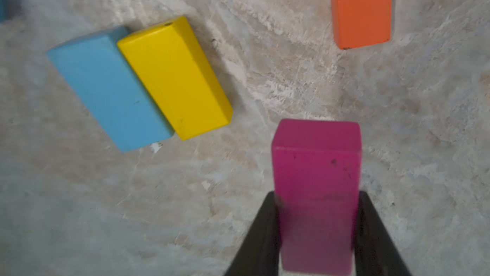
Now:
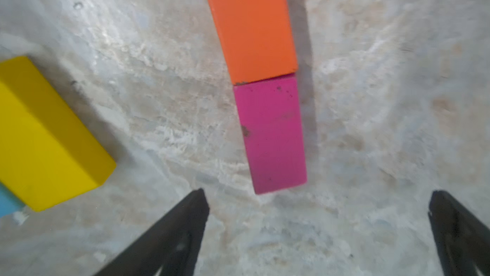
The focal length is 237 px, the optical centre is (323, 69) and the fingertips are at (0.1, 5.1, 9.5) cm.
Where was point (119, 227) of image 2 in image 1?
[224, 162]
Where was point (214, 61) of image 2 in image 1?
[318, 29]
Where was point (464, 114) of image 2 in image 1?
out of view
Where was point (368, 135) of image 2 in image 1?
[425, 101]
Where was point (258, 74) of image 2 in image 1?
[359, 42]
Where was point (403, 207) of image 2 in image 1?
[442, 166]
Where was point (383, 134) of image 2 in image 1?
[436, 101]
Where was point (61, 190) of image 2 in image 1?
[203, 125]
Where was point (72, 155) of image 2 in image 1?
[214, 97]
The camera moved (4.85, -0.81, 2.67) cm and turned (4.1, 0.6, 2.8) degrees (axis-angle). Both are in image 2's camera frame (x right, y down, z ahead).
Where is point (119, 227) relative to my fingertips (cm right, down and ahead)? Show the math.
Same point in image 1: (224, 162)
Lens distortion: small
Corrected for the turn = (224, 162) rotated by (-4.1, -0.6, -2.8) degrees = (223, 188)
Shift in x = 223 - 119 = 104 px
Pixels from centre = 223 - 323 = -100 px
Depth = (focal length * move right - pixels from centre * move ahead) / shift = (237 * 4.85 - (-100) * 2.67) / 104 = (1149.45 - (-267)) / 104 = 1416.45 / 104 = 13.6 cm
Right of the camera ~ -11.7 cm
Down from the camera ~ 8.5 cm
From the fingertips = (right, down, depth) - fingertips = (-11.7, 8.5, 13.6) - (0.1, 5.1, 9.5) = (-11.8, 3.4, 4.1) cm
Is that point where the fingertips would close? no
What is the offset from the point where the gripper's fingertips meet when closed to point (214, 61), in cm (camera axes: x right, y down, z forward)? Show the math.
Same point in image 1: (318, 29)
Lens distortion: small
Corrected for the turn = (318, 29) rotated by (-4.1, -0.6, -2.8) degrees = (314, 47)
Shift in x = 314 - 214 = 100 px
Pixels from centre = 314 - 323 = -9 px
Depth = (focal length * move right - pixels from centre * move ahead) / shift = (237 * 4.85 - (-9) * 2.67) / 100 = (1149.45 - (-24.03)) / 100 = 1173.48 / 100 = 11.7 cm
Right of the camera = (x - centre x) * depth / focal length = (214 - 323) * 11.7 / 237 = -5.4 cm
Down from the camera = (y - centre y) * depth / focal length = (61 - 69) * 11.7 / 237 = -0.4 cm
From the fingertips = (right, down, depth) - fingertips = (-5.4, -0.4, 11.7) - (0.1, 5.1, 9.5) = (-5.5, -5.5, 2.2) cm
Is that point where the fingertips would close? no
